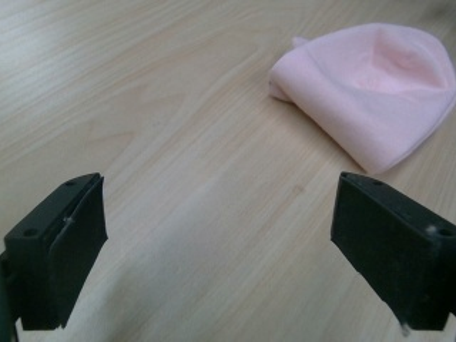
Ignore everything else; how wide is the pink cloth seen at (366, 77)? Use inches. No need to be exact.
About 3 inches.
